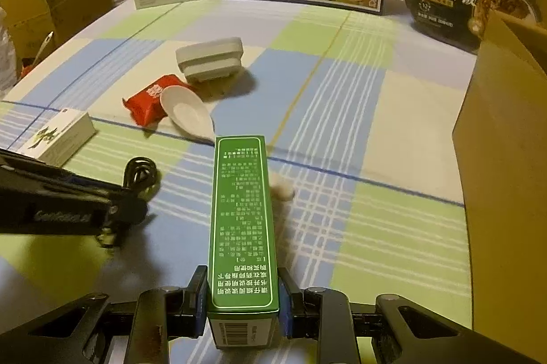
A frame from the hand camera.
**Question:** Would you mind estimating how wide the green medicine box at [243, 306] is in inches? Format: JSON
**Answer:** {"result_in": 1.0}

